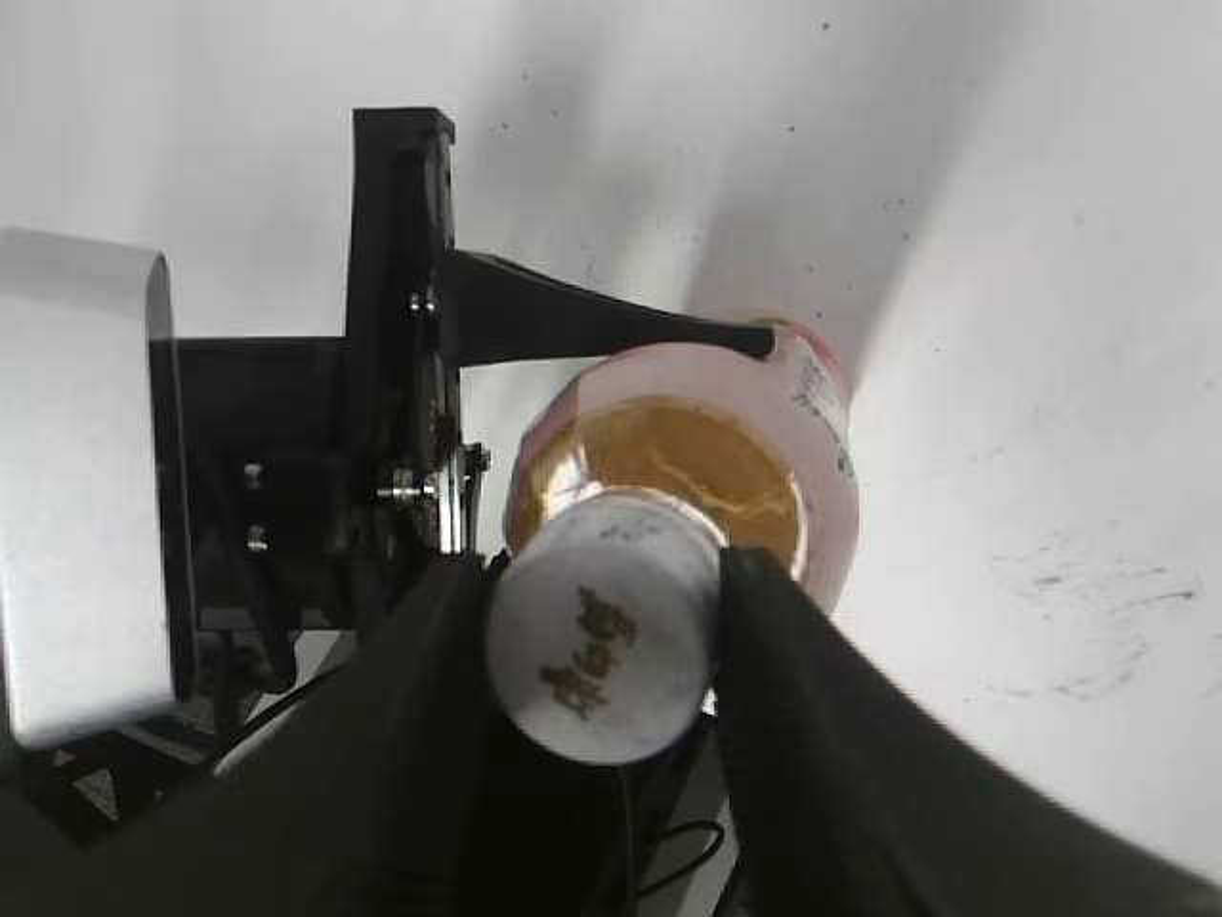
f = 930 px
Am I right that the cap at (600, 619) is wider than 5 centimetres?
No.
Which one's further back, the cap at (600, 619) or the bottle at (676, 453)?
bottle
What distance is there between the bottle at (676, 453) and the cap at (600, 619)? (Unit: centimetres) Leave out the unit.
4.5
